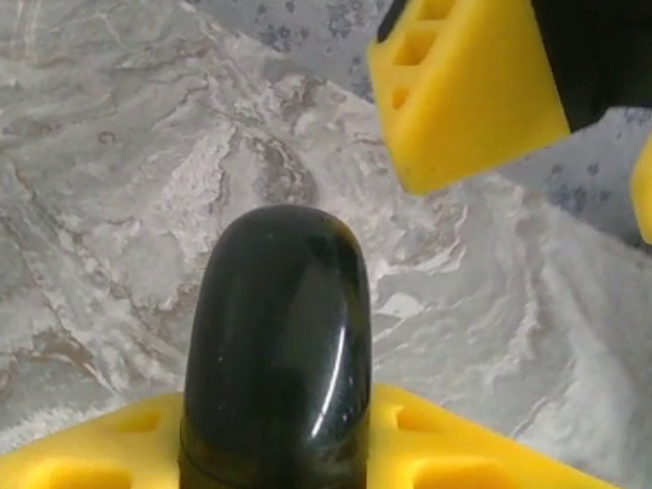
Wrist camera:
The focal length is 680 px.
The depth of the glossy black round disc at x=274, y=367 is 2.6 inches.
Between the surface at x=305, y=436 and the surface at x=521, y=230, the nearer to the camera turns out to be the surface at x=305, y=436.
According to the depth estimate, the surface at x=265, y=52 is 25.0 inches from the camera.
